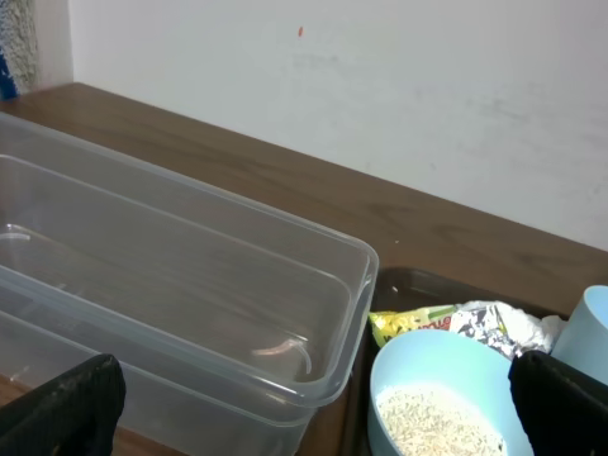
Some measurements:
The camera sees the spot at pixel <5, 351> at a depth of 9 in.
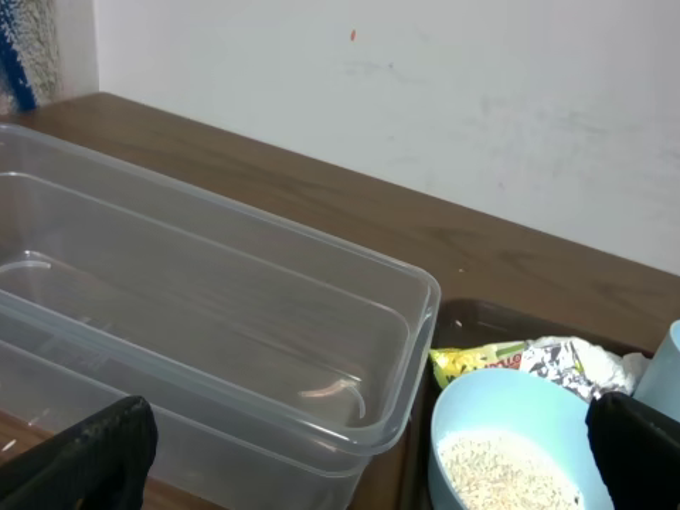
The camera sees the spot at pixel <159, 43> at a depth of 24 in.
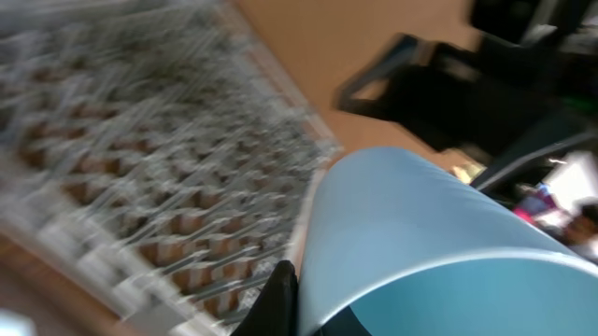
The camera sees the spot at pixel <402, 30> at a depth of 29 in.
